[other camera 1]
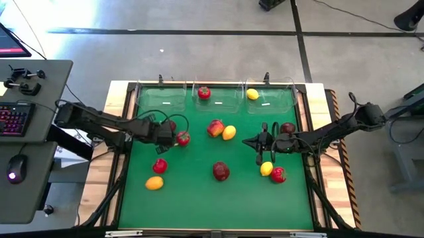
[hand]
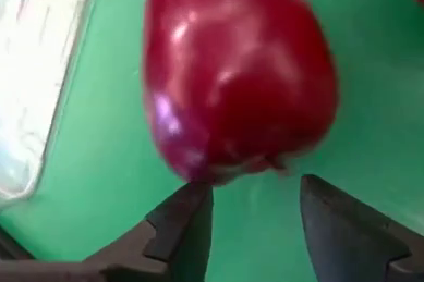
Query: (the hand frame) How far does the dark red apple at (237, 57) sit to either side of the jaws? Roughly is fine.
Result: left 8 millimeters
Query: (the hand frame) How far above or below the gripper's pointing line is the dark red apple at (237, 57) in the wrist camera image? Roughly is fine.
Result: up 42 millimeters
